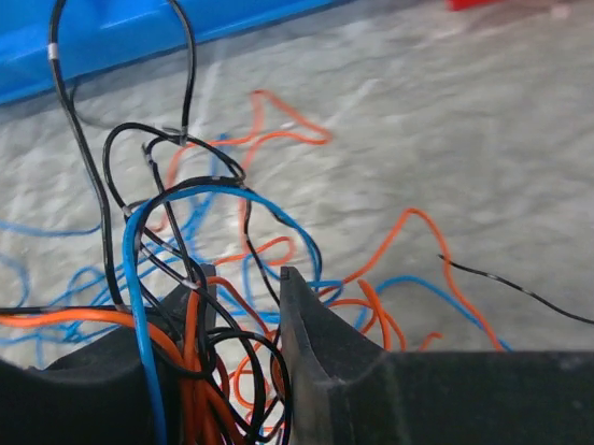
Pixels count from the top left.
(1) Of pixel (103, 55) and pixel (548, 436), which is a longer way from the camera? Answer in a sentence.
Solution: Pixel (103, 55) is further.
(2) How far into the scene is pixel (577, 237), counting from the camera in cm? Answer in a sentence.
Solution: It's about 20.2 centimetres away.
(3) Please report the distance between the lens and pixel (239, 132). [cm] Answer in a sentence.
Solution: I'd say 24.0 centimetres.
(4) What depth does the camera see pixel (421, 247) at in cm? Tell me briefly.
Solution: About 21.6 centimetres from the camera.
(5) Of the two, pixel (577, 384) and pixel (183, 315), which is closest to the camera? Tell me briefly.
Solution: Pixel (577, 384), it seems.
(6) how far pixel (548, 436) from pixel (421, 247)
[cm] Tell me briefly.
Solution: approx 18.9 centimetres
